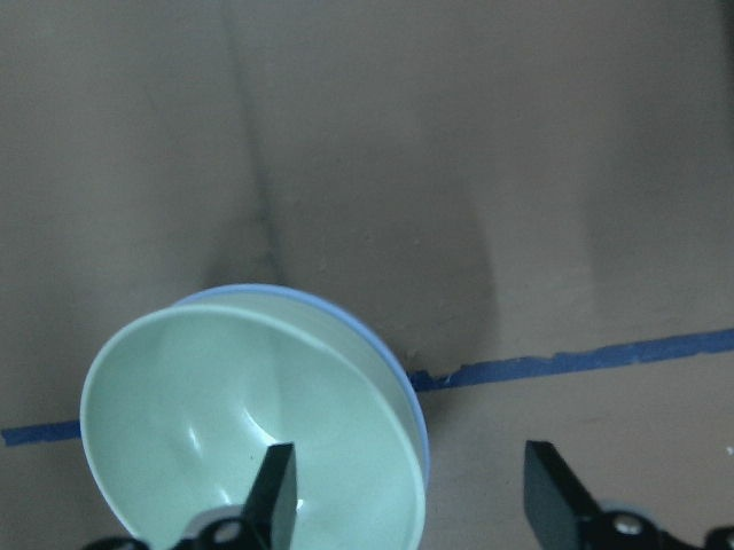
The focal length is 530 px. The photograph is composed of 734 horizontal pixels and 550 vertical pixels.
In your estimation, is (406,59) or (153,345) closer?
(153,345)

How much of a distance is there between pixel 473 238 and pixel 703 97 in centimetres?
10.9

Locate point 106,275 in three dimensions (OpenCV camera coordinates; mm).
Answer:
(-133, 0, 269)

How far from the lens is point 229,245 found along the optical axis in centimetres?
25.7

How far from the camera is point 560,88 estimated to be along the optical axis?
0.737ft

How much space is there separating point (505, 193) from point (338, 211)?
2.95 inches

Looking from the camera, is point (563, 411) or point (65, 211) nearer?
point (563, 411)

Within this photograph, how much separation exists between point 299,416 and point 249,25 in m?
0.179

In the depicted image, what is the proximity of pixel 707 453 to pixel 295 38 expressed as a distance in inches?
10.30

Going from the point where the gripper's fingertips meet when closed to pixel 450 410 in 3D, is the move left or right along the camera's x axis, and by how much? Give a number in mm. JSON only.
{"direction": "right", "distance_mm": 26}

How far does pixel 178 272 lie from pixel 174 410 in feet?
0.221

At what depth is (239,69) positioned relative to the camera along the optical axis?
0.243 metres

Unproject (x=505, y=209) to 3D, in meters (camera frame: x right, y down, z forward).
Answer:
(0.060, -0.029, 0.235)

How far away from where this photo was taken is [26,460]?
293 millimetres

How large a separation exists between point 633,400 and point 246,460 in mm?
180

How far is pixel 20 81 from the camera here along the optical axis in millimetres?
260

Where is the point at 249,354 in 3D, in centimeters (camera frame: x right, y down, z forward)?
(-5.3, 3.6, 23.8)

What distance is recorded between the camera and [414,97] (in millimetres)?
234

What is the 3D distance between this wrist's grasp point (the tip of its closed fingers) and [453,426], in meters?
0.098

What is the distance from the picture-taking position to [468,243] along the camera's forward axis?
24.0 centimetres

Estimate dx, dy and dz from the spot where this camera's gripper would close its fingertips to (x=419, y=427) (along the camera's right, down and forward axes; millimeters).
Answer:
(6, -2, 35)

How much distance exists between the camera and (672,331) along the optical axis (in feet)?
0.763

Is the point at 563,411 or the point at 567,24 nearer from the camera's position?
the point at 567,24

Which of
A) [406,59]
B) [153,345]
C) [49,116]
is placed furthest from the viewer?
[49,116]

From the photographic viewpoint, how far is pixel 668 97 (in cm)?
21.9

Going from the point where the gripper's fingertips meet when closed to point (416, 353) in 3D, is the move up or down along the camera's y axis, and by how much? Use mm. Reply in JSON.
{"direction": "up", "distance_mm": 21}

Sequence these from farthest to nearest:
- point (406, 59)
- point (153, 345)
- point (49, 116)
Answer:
point (49, 116)
point (406, 59)
point (153, 345)
